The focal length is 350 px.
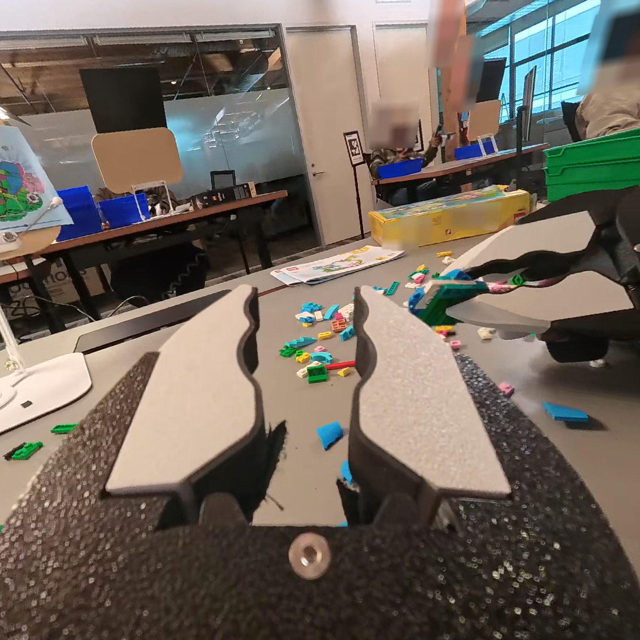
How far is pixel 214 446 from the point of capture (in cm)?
6.8

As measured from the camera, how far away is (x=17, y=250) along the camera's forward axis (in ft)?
1.24

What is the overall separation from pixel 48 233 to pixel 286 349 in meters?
0.33

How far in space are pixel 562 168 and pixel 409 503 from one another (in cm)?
64.1

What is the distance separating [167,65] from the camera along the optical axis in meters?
3.30

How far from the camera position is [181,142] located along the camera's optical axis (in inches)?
137.78

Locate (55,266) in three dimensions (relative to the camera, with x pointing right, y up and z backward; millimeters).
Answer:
(-1352, 273, -1715)

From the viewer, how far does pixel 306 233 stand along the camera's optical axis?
4.46 metres

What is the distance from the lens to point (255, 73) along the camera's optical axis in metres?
3.68

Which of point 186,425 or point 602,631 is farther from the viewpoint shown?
point 186,425

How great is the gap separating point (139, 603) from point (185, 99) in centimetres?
428.8

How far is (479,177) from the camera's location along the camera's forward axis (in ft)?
8.60

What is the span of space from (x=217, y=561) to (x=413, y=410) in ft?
0.16

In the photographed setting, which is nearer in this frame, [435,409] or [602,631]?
[602,631]

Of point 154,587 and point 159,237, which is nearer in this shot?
point 154,587

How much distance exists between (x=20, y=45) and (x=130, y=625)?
4.39 m

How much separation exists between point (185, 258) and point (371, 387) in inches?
70.04

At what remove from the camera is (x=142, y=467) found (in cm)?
6.4

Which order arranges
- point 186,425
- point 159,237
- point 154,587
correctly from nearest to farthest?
1. point 154,587
2. point 186,425
3. point 159,237

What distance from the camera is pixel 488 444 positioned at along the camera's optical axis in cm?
7.2

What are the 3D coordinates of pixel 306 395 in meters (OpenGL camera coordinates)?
(-0.012, -0.062, -0.285)

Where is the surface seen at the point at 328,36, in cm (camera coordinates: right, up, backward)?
(9.5, 324.4, -392.6)

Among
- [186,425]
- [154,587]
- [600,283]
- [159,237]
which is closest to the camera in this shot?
[154,587]
